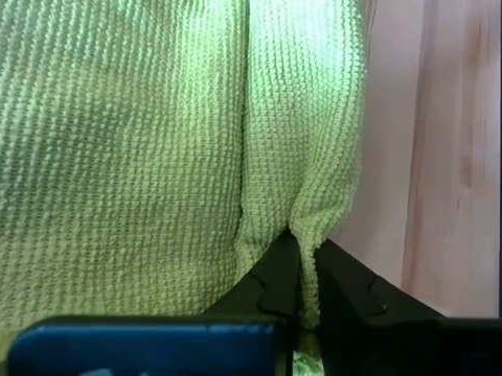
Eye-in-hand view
[request] TCP to the green towel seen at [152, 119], side/vertical/depth components? Use cm. Use signs: + is left and up and forward.
[reply] +4.7, +4.1, +0.6
